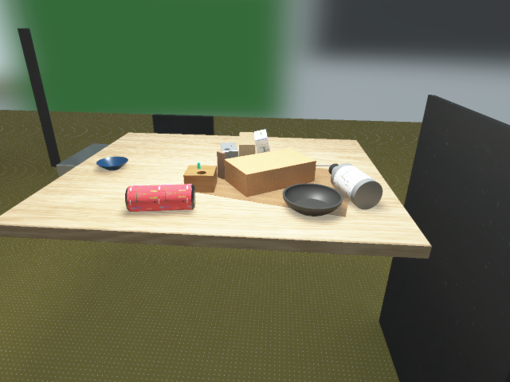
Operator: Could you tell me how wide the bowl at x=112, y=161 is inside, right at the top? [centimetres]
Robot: 7.8cm
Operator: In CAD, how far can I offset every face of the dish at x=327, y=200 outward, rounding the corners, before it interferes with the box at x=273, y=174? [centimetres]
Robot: 4.6cm
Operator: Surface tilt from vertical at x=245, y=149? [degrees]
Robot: 2°
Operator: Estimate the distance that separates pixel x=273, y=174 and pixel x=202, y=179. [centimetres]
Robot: 16.4cm
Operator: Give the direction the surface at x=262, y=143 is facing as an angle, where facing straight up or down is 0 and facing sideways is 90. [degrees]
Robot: 89°
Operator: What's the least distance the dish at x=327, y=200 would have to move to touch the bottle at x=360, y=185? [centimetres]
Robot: 1.4cm
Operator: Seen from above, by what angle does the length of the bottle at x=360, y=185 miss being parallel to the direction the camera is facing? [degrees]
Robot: 15°
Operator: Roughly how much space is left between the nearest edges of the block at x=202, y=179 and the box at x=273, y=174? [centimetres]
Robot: 2.0cm
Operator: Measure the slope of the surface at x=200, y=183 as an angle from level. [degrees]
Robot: 90°
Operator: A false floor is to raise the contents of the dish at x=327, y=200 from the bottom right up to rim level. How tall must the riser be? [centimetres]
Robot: 2.7cm
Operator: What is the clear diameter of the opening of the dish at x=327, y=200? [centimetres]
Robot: 11.6cm
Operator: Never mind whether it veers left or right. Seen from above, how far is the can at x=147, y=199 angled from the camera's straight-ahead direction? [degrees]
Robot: 84°
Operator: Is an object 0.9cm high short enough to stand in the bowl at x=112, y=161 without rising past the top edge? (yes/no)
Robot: yes
